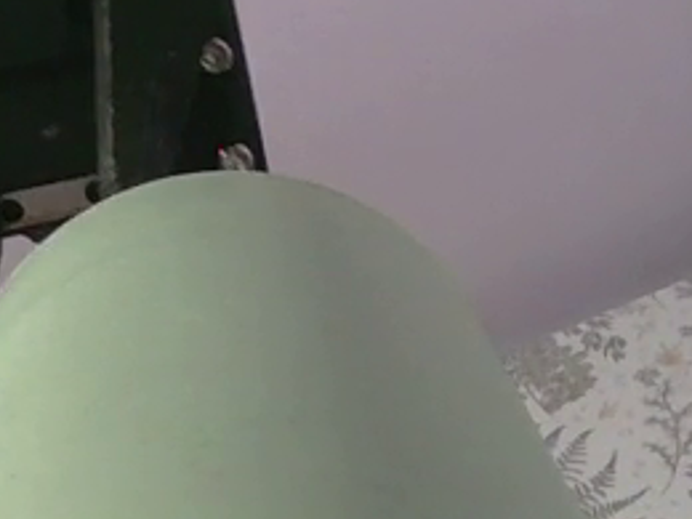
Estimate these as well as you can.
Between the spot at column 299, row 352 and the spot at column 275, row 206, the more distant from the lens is the spot at column 275, row 206.
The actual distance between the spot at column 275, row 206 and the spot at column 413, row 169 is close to 74 cm.
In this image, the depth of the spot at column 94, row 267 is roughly 12 cm.
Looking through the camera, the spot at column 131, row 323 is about 11 cm away.
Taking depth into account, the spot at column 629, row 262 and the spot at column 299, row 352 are 87 cm apart.
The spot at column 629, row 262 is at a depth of 95 cm.
